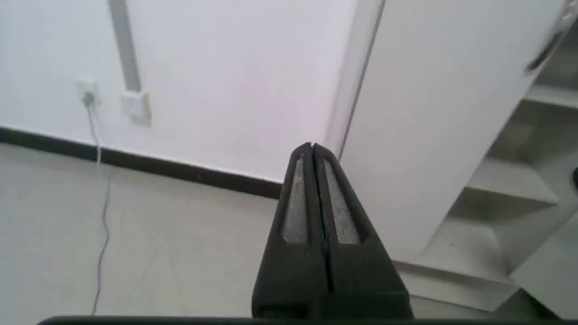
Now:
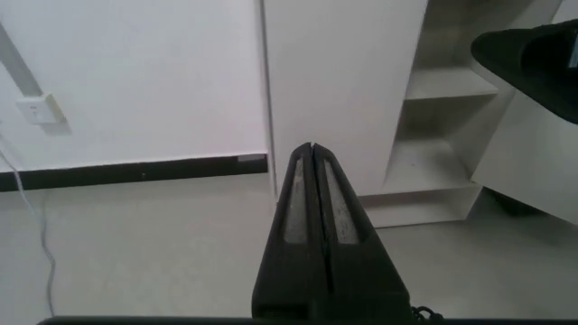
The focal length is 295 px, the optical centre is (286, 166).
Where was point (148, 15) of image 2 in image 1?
[249, 49]
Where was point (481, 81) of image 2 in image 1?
[544, 187]
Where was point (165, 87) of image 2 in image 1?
[243, 110]
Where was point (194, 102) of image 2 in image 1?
[264, 129]
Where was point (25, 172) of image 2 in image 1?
[105, 149]
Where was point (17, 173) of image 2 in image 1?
[99, 148]
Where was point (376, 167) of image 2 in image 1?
[418, 241]
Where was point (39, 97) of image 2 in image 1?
[137, 93]
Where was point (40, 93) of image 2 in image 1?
[139, 90]
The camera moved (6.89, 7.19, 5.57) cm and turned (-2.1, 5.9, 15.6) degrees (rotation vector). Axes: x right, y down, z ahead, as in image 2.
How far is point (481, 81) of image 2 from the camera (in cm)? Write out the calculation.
In image 1: (544, 187)
Lens distortion: too large to triangulate
Depth by eye ≈ 69.4 cm
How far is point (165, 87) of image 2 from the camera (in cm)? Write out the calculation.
In image 1: (243, 110)
Lens distortion: small
Without the rotation = (243, 110) rotated by (2.1, -5.9, -15.6) degrees = (196, 116)
Parallax in x = 196 - 165 = 31 px
Pixels from centre = 196 - 286 = -90 px
Depth = (focal length * move right - pixels from centre * move ahead) / parallax = (295 * 6.89 - (-90) * 5.57) / 31 = (2032.55 - (-501.3)) / 31 = 2533.85 / 31 = 81.7 cm
